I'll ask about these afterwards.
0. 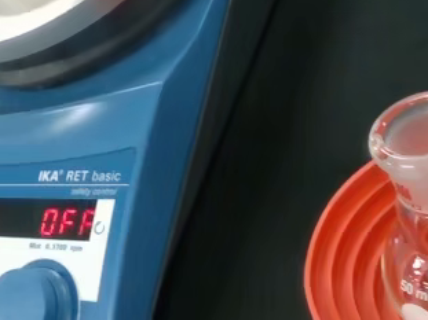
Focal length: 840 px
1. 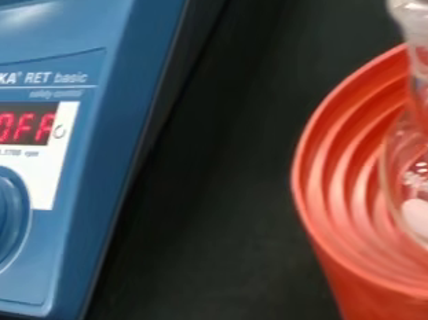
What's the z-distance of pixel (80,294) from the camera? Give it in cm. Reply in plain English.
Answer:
Looks like 26.9 cm.
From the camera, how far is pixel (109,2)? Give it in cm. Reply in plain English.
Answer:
Roughly 30.1 cm from the viewpoint.
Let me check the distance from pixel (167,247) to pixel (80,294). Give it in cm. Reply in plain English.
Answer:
It comes to 4.0 cm.
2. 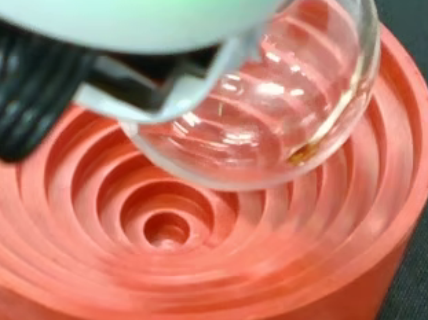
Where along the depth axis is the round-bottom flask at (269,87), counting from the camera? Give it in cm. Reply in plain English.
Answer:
About 14.6 cm from the camera.
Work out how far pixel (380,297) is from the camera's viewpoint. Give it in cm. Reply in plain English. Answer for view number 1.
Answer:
Pixel (380,297) sits about 20.5 cm away.
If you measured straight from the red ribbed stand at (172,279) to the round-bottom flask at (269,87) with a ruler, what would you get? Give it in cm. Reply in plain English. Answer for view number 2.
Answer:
My estimate is 3.8 cm.
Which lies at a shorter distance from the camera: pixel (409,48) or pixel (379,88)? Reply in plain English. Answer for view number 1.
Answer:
Pixel (409,48) sits closer.
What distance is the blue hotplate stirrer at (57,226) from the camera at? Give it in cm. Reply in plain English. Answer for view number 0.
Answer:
32.6 cm from the camera.
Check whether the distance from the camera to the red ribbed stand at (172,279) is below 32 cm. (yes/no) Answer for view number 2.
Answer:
Yes.
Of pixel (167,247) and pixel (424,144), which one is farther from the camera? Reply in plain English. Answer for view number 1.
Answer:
Pixel (167,247) is farther.
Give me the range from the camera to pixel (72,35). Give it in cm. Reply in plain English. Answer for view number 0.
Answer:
Its depth is about 34.6 cm.
